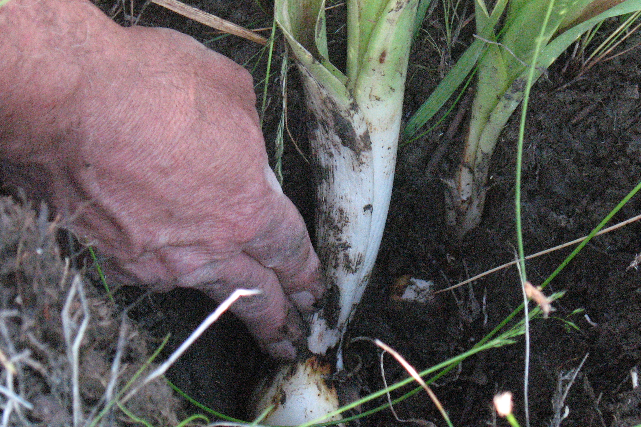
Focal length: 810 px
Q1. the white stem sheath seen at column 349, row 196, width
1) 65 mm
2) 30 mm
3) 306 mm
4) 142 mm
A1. 2)

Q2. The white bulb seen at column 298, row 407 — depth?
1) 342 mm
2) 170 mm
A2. 1)

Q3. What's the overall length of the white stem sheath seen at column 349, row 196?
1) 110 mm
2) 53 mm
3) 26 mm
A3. 1)

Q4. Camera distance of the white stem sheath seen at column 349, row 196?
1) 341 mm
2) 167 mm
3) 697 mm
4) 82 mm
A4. 1)

